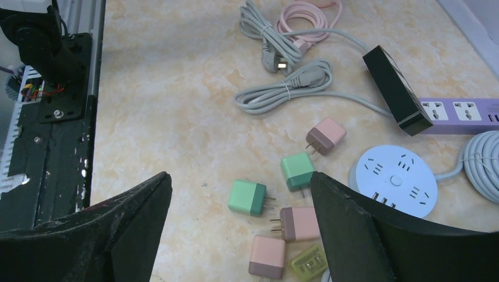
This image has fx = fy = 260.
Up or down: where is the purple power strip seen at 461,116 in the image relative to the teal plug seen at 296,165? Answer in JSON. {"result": "up"}
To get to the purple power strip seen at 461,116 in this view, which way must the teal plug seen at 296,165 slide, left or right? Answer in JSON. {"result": "right"}
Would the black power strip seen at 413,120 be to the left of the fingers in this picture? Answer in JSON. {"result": false}
